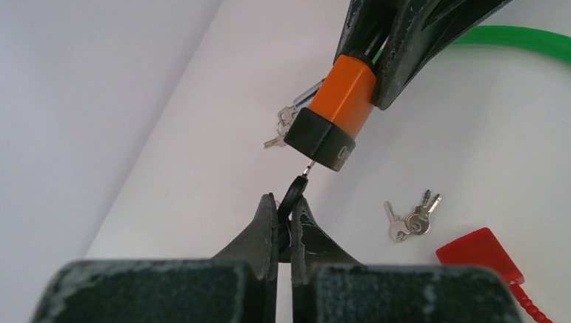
Out of the surface at (163, 21) and the surface at (479, 125), the one further from the camera is the surface at (163, 21).
The distance from the camera to the surface at (180, 212) comes out to 43 centimeters.
The 3D distance between the surface at (209, 85) and the surface at (57, 207) comes to 33 centimeters.
